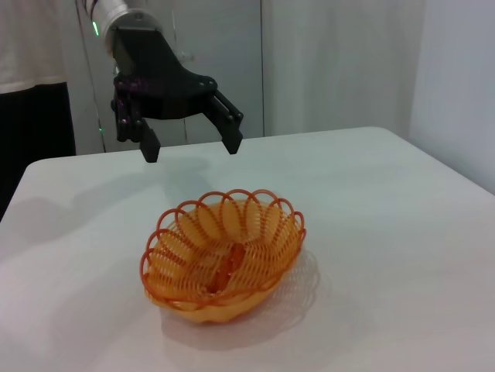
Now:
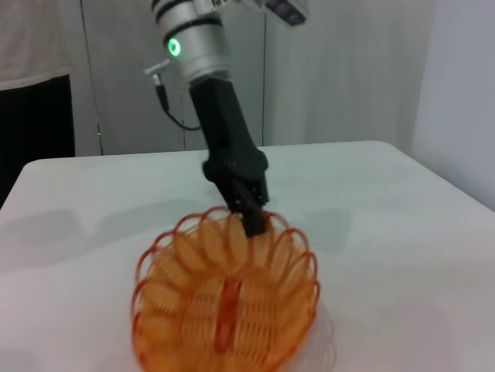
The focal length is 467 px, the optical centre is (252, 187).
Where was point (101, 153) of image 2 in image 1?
[103, 149]
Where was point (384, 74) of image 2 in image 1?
[380, 60]
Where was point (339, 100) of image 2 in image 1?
[337, 88]
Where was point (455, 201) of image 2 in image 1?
[451, 185]
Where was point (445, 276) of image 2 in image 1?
[441, 259]
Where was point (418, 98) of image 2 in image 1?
[414, 84]
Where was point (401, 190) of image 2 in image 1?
[399, 176]
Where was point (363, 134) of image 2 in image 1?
[362, 121]
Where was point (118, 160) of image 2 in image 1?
[119, 156]
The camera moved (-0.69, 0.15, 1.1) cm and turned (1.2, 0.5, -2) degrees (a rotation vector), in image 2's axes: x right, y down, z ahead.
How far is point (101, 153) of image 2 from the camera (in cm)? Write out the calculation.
In image 1: (103, 149)
Lens distortion: small
Without the rotation = (103, 149) rotated by (-1.2, -0.5, 2) degrees = (100, 153)
Shift in x = 100 - 101 = -1 px, too small to triangulate
Estimated depth ≈ 185.5 cm
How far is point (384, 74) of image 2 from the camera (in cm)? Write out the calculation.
In image 1: (380, 60)
Lens distortion: small
Without the rotation = (380, 60) rotated by (-1.2, -0.5, 2) degrees = (379, 75)
Shift in x = 379 - 384 = -5 px, too small to triangulate
Estimated depth ≈ 94.2 cm
